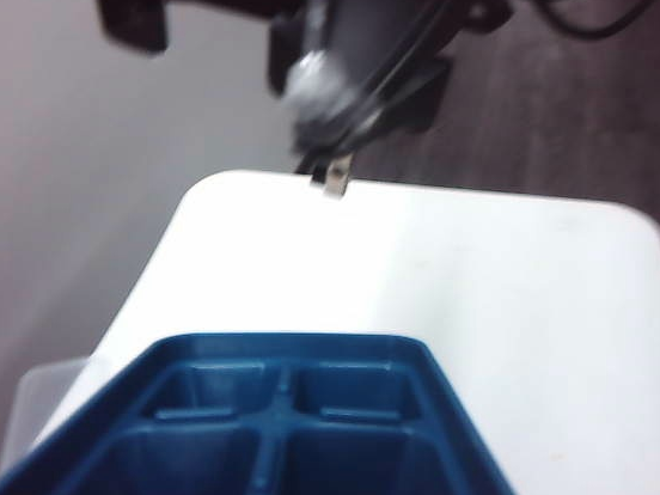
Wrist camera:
Given the surface at [411, 240] and the surface at [206, 104], return the one closer to the camera. Tell me briefly.
The surface at [411, 240] is closest.
At what distance from the camera does the surface at [310, 269] appear? Tell me briefly.
Depth: 19.8 inches.
Is the surface at [90, 238] or the surface at [277, 299] the nearer one? Tell me briefly.
The surface at [277, 299] is nearer.
Looking at this photo, what's the depth of the surface at [213, 46]? Tell me briefly.
Around 44.0 inches.
